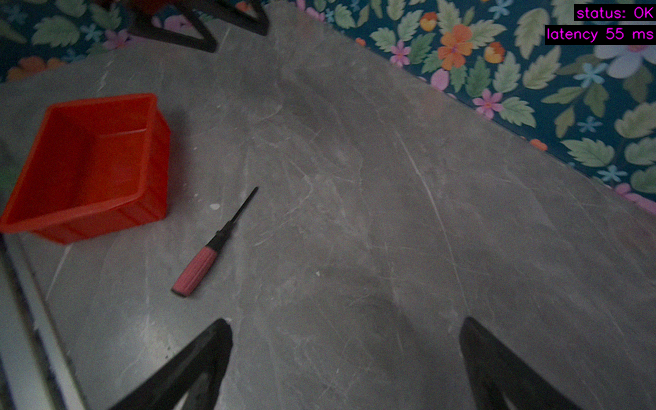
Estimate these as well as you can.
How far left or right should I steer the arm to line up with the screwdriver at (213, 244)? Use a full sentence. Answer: The left/right displacement of the screwdriver at (213, 244) relative to the tool tip is 166 mm to the left.
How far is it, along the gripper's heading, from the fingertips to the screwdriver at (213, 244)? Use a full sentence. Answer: Only counting the approach direction, the screwdriver at (213, 244) is forward of the fingertip plane by 190 mm.
